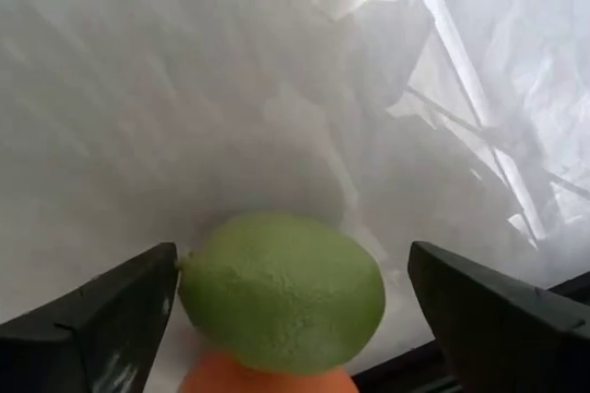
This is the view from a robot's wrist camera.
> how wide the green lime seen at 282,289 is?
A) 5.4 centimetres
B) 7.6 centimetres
A) 5.4 centimetres
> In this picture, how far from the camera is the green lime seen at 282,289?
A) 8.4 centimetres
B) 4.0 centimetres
A) 8.4 centimetres
